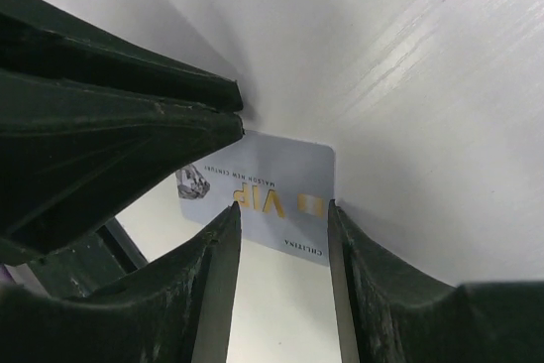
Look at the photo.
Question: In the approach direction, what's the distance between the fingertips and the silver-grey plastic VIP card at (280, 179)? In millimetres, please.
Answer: Roughly 16 millimetres

